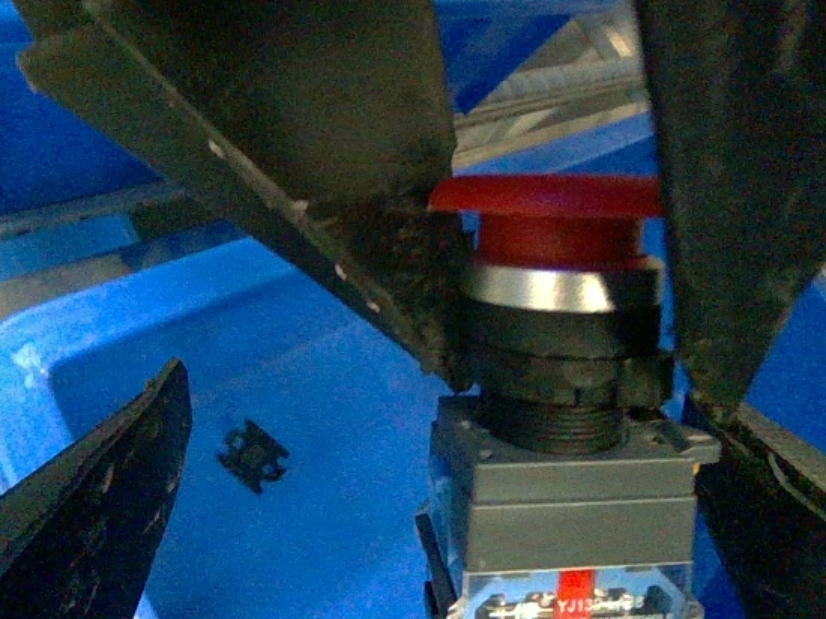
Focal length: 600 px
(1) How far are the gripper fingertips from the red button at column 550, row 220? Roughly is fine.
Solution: 4 cm
